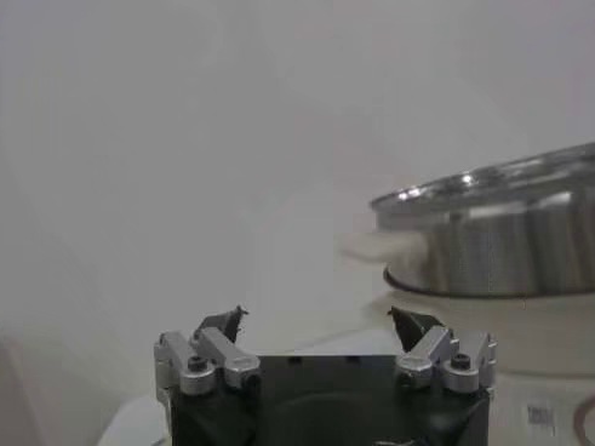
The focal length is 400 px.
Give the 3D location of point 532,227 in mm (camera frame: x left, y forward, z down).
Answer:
(-138, 233, 2)

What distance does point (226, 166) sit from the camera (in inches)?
22.47

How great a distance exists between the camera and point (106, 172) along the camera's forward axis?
54.4 cm

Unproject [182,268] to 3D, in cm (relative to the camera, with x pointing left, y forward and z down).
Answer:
(16.9, 58.4, 6.6)

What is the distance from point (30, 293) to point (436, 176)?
623 mm

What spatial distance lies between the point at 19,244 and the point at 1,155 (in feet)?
0.392

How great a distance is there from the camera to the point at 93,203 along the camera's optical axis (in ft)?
1.795

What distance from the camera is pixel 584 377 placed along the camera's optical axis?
25.3 cm

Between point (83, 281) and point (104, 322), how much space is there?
0.068 m

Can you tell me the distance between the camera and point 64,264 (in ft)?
1.814

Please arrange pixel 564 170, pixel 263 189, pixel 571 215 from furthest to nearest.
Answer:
1. pixel 263 189
2. pixel 564 170
3. pixel 571 215

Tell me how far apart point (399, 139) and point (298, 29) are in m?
0.217

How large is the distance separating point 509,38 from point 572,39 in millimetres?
113

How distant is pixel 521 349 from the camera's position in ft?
0.857

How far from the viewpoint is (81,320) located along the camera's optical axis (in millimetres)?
568

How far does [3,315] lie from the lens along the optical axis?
0.548 meters

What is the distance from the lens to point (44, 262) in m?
0.548

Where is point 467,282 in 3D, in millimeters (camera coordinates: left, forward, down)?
(-114, 267, 40)

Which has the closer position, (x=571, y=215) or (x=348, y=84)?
(x=571, y=215)

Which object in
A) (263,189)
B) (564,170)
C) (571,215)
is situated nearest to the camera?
(571,215)

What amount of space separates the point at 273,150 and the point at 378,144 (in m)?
0.161

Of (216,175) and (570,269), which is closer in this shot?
(570,269)
